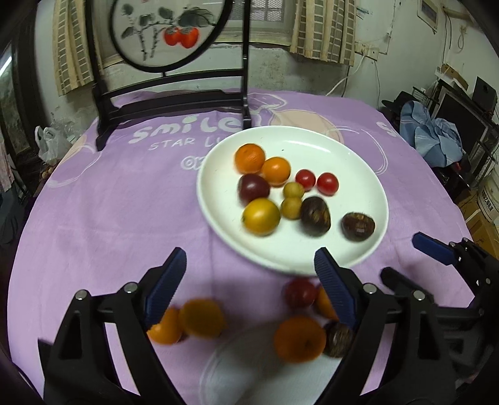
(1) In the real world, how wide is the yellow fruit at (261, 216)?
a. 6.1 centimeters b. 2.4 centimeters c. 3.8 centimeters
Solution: c
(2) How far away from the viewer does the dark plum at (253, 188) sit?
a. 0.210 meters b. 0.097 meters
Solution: a
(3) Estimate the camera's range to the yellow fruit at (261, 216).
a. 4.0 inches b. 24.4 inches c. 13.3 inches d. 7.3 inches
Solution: d
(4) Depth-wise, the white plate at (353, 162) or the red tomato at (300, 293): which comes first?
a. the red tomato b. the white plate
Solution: a
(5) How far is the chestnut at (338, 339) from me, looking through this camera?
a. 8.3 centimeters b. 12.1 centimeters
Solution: b
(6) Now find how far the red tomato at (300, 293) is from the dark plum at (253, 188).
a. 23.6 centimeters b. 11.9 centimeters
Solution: b
